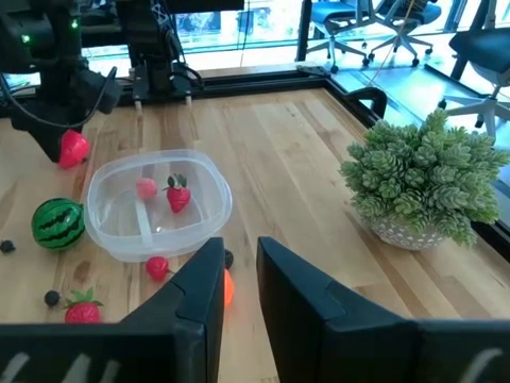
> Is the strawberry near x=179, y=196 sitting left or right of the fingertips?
left
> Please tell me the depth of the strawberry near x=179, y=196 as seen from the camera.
approximately 45.0 centimeters
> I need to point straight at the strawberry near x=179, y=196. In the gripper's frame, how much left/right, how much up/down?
5.3 centimeters left; 10.8 centimeters down
